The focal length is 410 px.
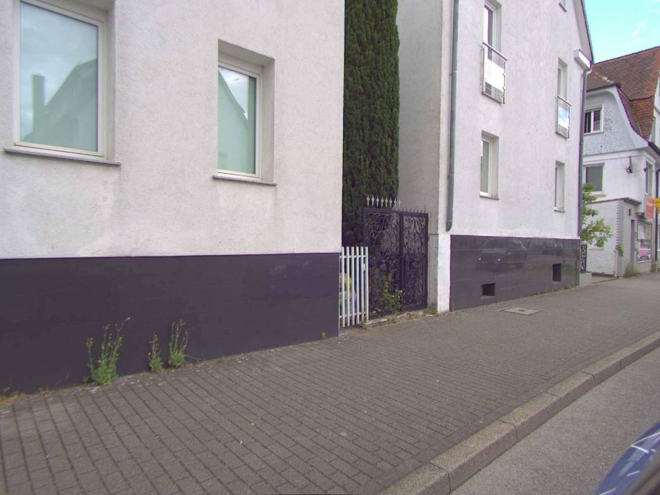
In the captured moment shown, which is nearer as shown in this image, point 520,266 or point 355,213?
point 355,213

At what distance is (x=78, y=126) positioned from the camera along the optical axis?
12.5ft

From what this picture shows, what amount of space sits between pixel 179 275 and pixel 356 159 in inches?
154

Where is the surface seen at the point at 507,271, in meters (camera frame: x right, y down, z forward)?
(4.20, 0.54, 9.86)

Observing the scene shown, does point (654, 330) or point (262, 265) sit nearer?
point (262, 265)

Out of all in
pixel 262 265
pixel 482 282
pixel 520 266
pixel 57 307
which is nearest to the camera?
pixel 57 307

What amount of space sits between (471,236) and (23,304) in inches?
302

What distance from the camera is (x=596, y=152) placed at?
2153 cm

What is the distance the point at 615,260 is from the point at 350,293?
17702mm

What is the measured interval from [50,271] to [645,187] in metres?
24.5

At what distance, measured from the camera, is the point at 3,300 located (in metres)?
3.18

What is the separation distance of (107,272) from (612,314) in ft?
29.7

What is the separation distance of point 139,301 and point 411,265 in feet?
16.4

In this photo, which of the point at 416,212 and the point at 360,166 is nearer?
the point at 360,166

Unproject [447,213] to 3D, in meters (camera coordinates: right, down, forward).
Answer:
(2.29, -0.64, 8.04)

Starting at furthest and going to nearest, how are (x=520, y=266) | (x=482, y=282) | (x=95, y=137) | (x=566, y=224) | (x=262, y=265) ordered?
(x=566, y=224), (x=520, y=266), (x=482, y=282), (x=262, y=265), (x=95, y=137)

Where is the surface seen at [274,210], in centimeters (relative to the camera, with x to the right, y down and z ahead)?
(-69, -44, 505)

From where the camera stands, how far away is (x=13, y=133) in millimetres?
3297

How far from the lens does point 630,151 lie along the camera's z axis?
2052 cm

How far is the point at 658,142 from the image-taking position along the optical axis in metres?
23.0

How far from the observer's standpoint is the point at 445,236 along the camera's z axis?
7967 millimetres

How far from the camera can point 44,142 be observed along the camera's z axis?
3.57 meters

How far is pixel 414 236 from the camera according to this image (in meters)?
8.24
